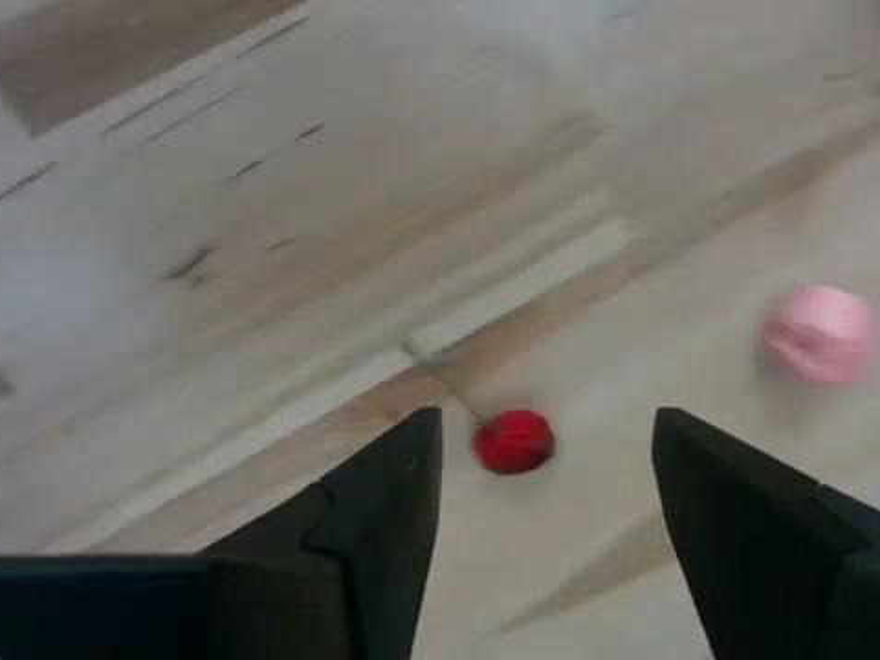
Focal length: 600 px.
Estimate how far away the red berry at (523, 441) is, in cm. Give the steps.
Physical size: about 2.4 cm
Endpoints: (472, 441), (554, 441)
Size in the image = 554 - 472 = 82 px
Distance = focal length * physical size / size in the image = 600 * 2.4 / 82 = 17.6 cm
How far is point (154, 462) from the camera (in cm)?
15.3
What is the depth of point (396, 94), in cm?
13.8
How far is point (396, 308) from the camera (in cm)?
15.7
